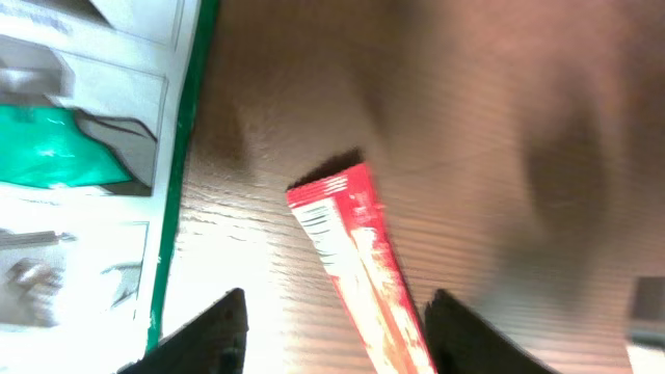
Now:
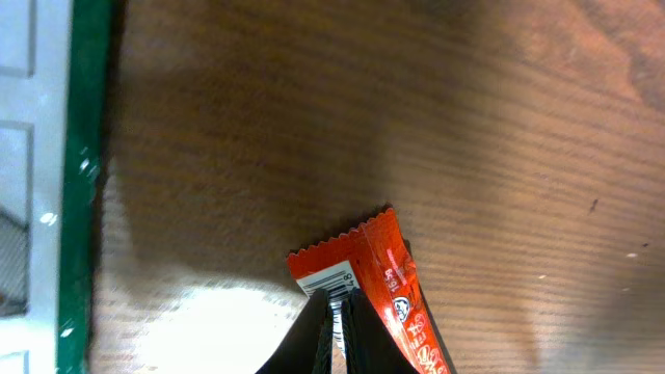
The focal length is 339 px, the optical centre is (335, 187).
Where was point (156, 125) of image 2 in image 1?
[230, 84]
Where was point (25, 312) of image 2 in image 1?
[150, 195]
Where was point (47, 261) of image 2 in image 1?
[164, 164]
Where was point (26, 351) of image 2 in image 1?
[148, 223]
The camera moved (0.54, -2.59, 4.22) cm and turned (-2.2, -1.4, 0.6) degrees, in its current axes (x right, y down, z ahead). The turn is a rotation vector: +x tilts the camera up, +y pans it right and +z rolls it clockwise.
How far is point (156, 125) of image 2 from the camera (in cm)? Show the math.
In image 1: (230, 84)
Lens distortion: small
With the camera's turn undone = (230, 84) rotated by (2.2, 1.4, -0.6) degrees = (237, 71)
Parallax in x = 237 - 156 = 81 px
Pixels from centre = 237 - 335 = -98 px
Depth = (focal length * move right - pixels from centre * move ahead) / parallax = (339 * 0.54 - (-98) * 4.22) / 81 = (183.06 - (-413.56)) / 81 = 596.62 / 81 = 7.4 cm
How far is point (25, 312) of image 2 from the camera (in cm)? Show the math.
In image 1: (150, 195)
Lens distortion: small
With the camera's turn undone = (150, 195) rotated by (2.2, 1.4, -0.6) degrees = (161, 184)
Parallax in x = 161 - 25 = 136 px
Pixels from centre = 161 - 335 = -174 px
Depth = (focal length * move right - pixels from centre * move ahead) / parallax = (339 * 0.54 - (-174) * 4.22) / 136 = (183.06 - (-734.28)) / 136 = 917.34 / 136 = 6.7 cm
